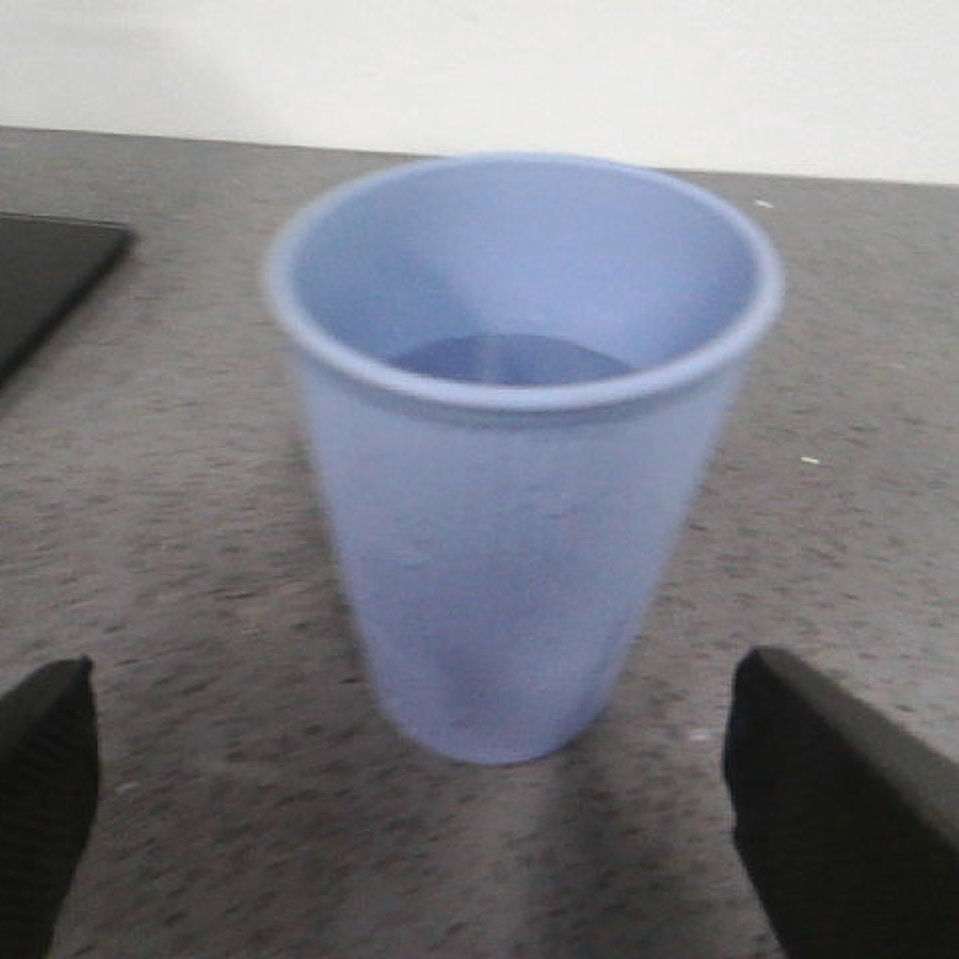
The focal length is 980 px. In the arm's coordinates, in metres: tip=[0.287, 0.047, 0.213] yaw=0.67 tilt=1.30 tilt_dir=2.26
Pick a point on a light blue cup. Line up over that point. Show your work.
Light blue cup: at (522, 438)
Spot straight below the gripper: below the image
Gap right in the image ≈ 0.015 m
Gap up in the image ≈ 0.035 m
Image right, in the arm's axes = (cos(yaw), sin(yaw)) = (cos(0.67), sin(0.67)) = (0.784, 0.621)
Image up, in the arm's axes = (-sin(yaw), cos(yaw)) = (-0.621, 0.784)
Move = gap right · image right + gap up · image up = 0.015 · (0.784, 0.621) + 0.035 · (-0.621, 0.784) = (-0.010, 0.037) m
Goal = tip + move = (0.287, 0.047) + (-0.010, 0.037) = (0.277, 0.084) m
Length of the move = √((-0.010)² + 0.037²) = 0.038 m
Already lined up (within 0.02 m)? 0.038 ≥ 0.02, so no
